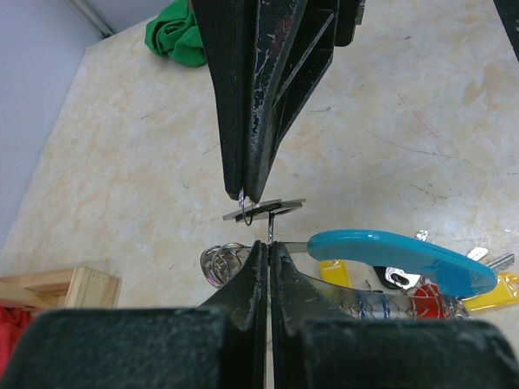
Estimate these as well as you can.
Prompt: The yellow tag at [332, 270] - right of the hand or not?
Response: Yep

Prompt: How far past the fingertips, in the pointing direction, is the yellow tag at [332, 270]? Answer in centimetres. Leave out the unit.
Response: 6.5

